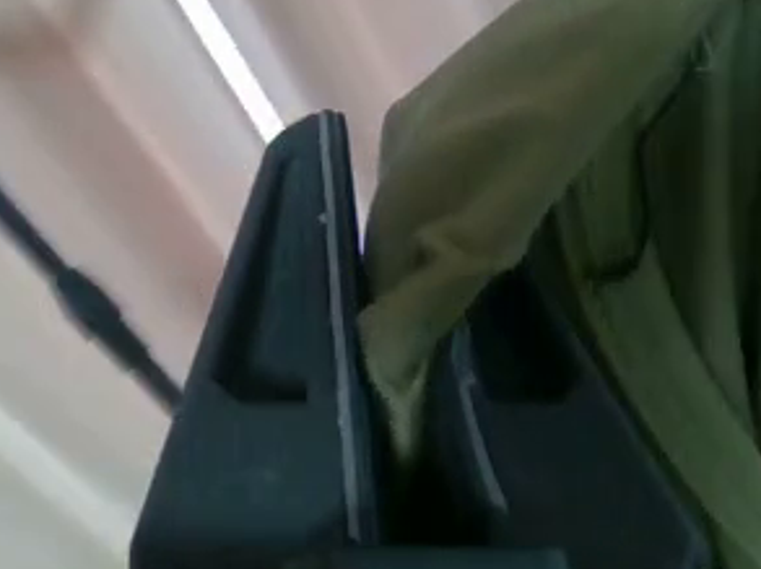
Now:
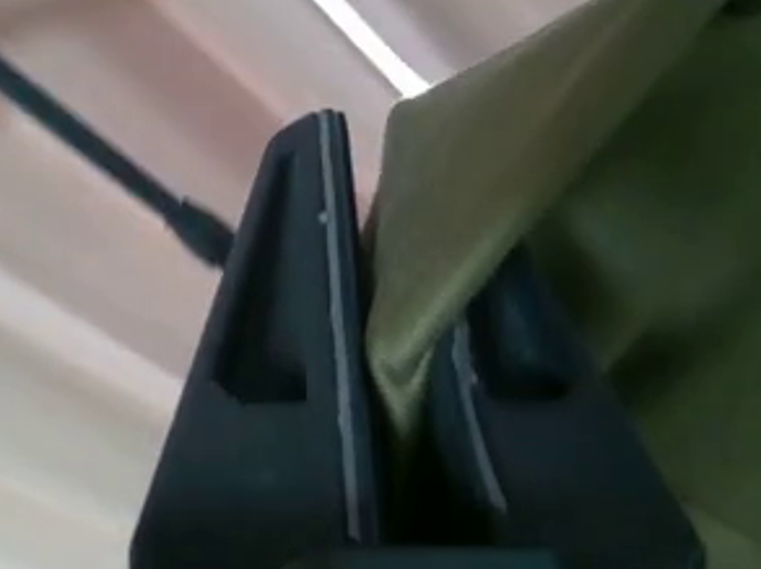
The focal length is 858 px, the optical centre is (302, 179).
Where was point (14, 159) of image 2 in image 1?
out of view
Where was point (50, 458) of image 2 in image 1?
out of view
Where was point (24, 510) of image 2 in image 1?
out of view
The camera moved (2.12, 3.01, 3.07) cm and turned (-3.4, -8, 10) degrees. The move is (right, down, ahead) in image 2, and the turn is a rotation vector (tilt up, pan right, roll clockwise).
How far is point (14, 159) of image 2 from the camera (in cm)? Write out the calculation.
In image 1: out of view, so can't triangulate
Depth ≈ 77.1 cm
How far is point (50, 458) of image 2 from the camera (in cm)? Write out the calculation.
In image 1: out of view, so can't triangulate
Depth ≈ 101.2 cm
